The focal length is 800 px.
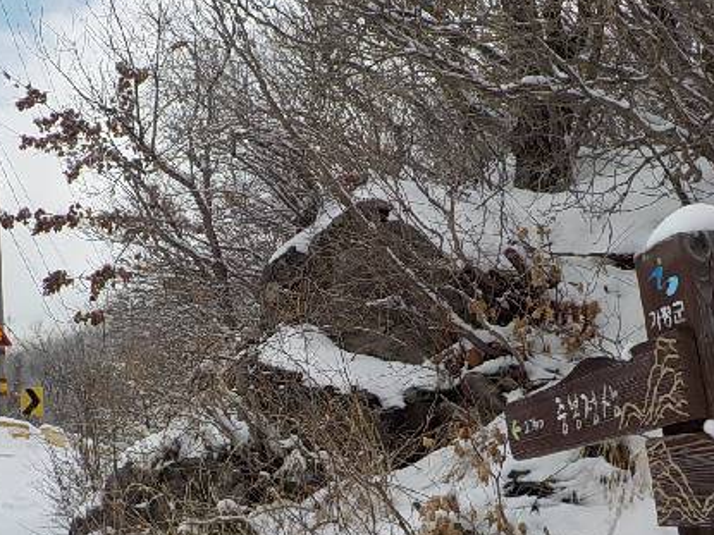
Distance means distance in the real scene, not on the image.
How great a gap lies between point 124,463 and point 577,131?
4.28 meters

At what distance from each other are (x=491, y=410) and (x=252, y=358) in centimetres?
212

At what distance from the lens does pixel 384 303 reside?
5.92m

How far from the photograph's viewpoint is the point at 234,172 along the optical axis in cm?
895

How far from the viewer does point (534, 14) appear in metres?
5.25

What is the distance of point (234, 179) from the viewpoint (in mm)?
9113

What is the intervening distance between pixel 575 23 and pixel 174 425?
4.23 metres

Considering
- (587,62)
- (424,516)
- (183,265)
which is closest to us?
(424,516)

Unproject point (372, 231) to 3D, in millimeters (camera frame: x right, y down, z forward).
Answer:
(105, -246, 5576)

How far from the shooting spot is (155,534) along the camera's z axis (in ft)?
17.0

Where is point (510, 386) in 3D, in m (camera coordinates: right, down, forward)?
(1.02, 0.80, 5.35)

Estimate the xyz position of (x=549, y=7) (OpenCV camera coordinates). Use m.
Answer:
(1.24, -1.68, 5.35)

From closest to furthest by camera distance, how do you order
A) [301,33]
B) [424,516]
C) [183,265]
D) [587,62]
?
[424,516] → [587,62] → [301,33] → [183,265]

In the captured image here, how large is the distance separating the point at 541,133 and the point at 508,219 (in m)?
0.72

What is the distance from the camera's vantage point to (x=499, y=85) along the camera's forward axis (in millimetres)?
5159

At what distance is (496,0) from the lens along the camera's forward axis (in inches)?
225

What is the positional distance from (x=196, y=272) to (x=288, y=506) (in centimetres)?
424

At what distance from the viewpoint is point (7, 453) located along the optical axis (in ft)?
54.4

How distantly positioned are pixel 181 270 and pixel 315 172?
118 inches

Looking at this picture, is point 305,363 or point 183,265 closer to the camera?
point 305,363

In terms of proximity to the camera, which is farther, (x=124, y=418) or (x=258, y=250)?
(x=258, y=250)

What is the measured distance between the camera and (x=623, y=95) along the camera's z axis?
5.32 meters

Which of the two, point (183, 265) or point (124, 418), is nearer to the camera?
point (124, 418)
